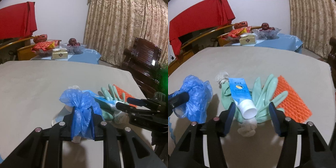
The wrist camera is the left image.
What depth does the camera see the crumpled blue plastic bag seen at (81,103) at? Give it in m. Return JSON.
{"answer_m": 0.120}

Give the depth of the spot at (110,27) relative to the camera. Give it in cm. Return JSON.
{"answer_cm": 169.3}

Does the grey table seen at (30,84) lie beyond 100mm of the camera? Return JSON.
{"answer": true}

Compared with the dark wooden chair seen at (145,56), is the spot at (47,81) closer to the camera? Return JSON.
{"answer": true}

